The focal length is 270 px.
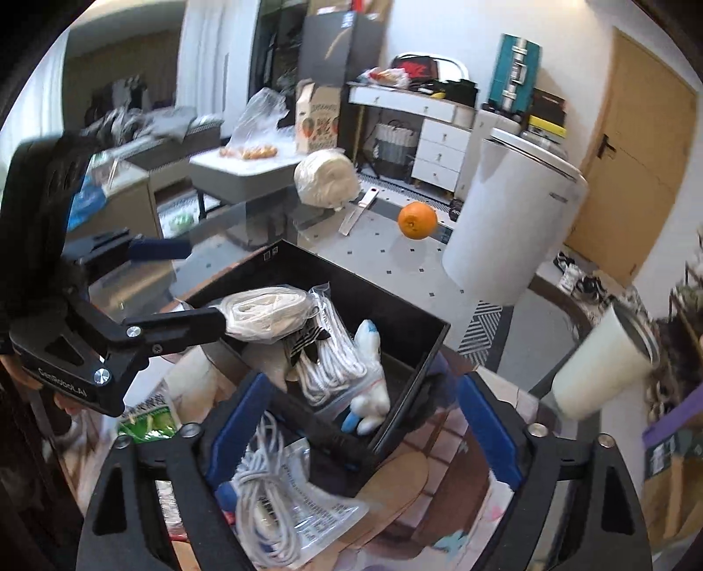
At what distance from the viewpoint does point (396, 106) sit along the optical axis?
155.4 centimetres

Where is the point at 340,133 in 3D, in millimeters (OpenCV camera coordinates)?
(-205, -1441, 1944)

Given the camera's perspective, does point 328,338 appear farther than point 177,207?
No

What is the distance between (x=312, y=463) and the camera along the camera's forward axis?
0.18 metres

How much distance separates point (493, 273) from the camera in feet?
1.09

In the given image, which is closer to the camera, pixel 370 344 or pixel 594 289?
pixel 370 344

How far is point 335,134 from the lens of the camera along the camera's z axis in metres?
1.11

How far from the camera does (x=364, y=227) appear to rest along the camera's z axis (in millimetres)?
448

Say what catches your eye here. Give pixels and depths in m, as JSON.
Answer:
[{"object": "plush toy", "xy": [369, 377], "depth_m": 0.189}]

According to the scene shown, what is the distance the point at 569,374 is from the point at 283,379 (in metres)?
0.29

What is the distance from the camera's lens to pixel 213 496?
0.147 ft

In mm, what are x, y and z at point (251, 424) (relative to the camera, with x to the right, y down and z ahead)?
(-41, 43, 85)

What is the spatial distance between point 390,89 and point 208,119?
130.4 centimetres

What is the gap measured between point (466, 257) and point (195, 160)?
1.30 m

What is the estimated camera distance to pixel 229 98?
7.123 ft

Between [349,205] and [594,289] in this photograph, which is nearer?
[349,205]

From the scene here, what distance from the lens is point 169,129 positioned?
1.08 m

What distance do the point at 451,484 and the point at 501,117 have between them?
1.87 m
